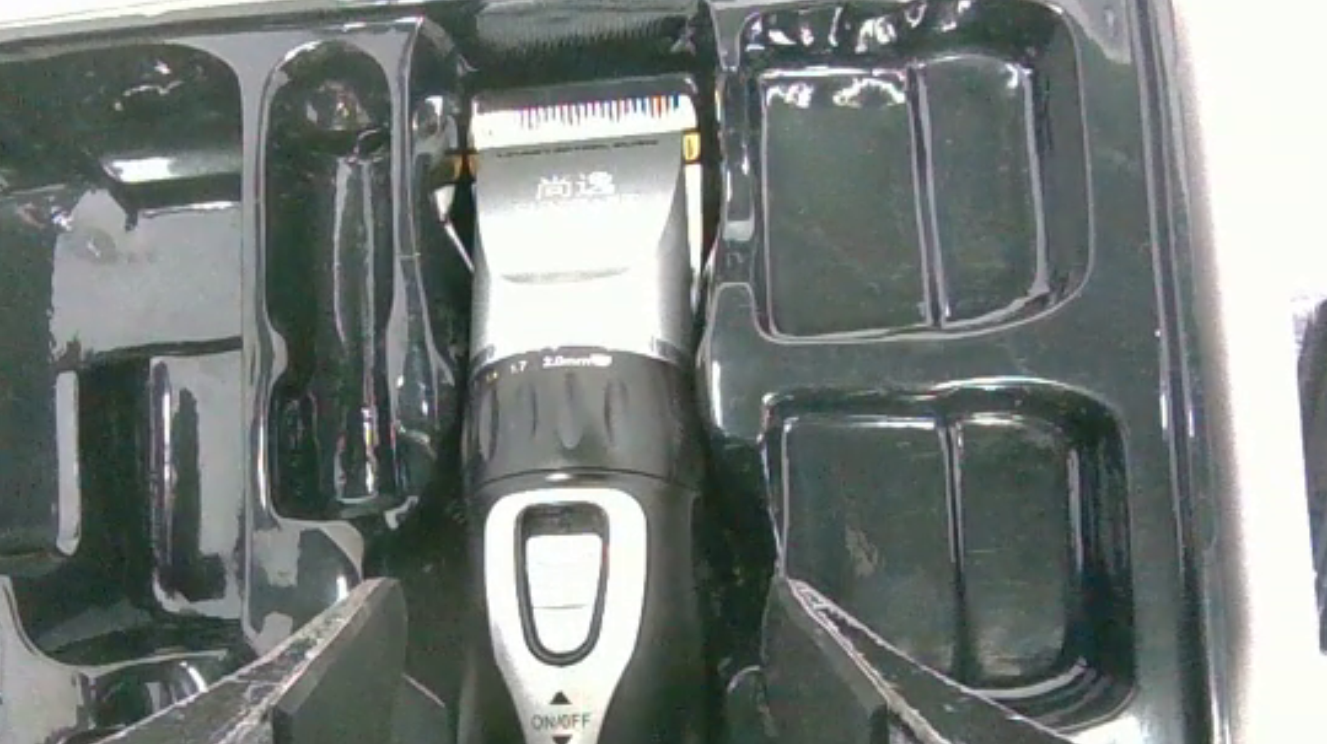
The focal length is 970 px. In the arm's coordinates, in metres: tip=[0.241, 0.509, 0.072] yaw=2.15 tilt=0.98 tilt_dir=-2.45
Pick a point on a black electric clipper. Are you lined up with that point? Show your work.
Black electric clipper: pixel (583, 708)
Where the gripper would land, going straight down: (585, 605)
Error right in the picture ≈ 0.000 m
Error up in the picture ≈ -0.015 m
Picture right, in the arm's axes = (cos(yaw), sin(yaw)) = (cos(2.15), sin(2.15)) = (-0.547, 0.837)
Picture up, in the arm's axes = (-sin(yaw), cos(yaw)) = (-0.837, -0.547)
Move = error right × picture right + error up × picture up = 0.000 × (-0.547, 0.837) + (-0.015) × (-0.837, -0.547) = (0.013, 0.008) m
New position = tip + move = (0.241, 0.509) + (0.013, 0.008) = (0.254, 0.517) m
Length of the move = √(0.013² + 0.008²) = 0.015 m
Lined up (within 0.02 m)? 0.015 < 0.02, so yes
